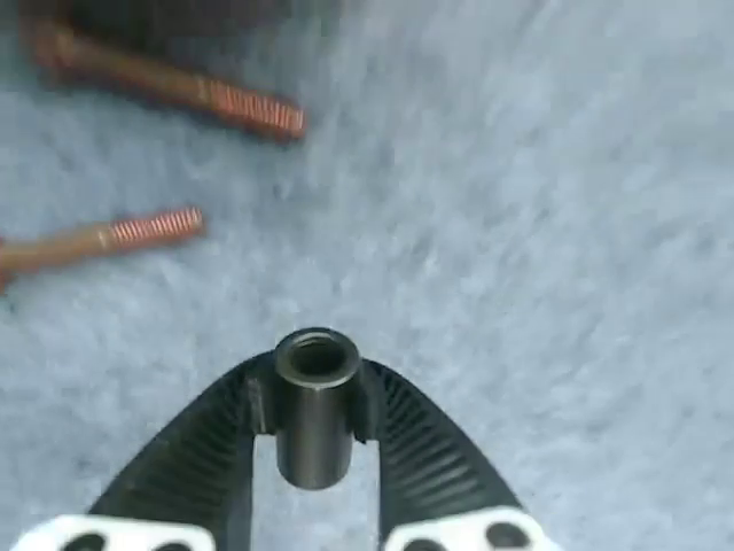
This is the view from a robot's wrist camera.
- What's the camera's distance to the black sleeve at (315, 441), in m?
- 0.113 meters
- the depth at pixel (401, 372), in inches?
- 7.0 inches
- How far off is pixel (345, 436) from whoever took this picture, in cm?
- 11.6 centimeters
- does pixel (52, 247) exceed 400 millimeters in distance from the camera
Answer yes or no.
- no
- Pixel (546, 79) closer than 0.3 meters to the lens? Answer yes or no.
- yes
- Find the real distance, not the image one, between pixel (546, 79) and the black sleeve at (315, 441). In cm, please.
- 12.4 centimeters
